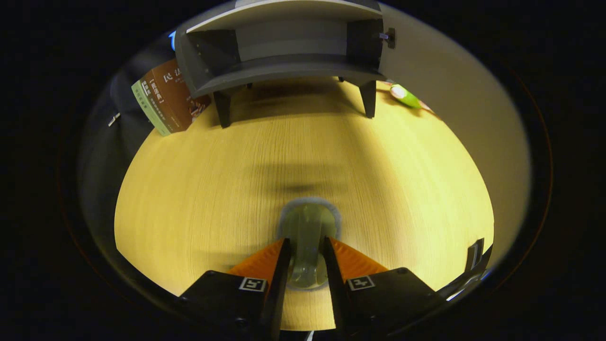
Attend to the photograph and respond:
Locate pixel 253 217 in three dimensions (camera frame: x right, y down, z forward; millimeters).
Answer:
(-67, 59, 183)

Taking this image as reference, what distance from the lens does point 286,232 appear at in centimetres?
15.9

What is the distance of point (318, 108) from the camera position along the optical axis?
0.311 meters

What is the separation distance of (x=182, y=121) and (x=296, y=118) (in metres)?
0.315

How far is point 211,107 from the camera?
36.8 centimetres

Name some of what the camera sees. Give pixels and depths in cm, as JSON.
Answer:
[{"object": "small grey cabinet", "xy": [284, 61], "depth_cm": 23.3}, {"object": "table", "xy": [199, 189], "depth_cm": 20.7}]

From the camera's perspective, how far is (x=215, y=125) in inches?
11.95

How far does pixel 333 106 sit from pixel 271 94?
7.41 inches

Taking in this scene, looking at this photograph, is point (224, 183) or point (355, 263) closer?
point (355, 263)

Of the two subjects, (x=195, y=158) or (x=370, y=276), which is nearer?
(x=370, y=276)

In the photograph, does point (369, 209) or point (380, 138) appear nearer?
point (369, 209)

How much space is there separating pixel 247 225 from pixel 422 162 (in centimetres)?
30.0

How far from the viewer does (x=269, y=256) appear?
0.108 metres

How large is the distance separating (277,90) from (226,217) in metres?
0.406

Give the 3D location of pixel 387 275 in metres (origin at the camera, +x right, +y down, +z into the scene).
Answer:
(0.048, 0.068, 0.065)

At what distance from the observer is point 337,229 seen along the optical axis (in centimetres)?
17.1

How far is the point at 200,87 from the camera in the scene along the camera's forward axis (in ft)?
0.638

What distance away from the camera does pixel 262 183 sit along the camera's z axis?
210 millimetres
